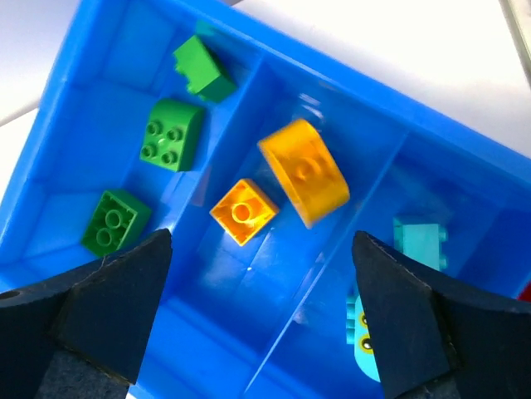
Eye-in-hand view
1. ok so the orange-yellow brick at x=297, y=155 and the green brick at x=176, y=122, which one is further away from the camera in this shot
the green brick
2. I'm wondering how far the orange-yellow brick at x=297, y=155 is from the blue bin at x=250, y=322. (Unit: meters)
They're about 0.131 m apart.
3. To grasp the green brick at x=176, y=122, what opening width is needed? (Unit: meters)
The green brick at x=176, y=122: about 0.035 m.
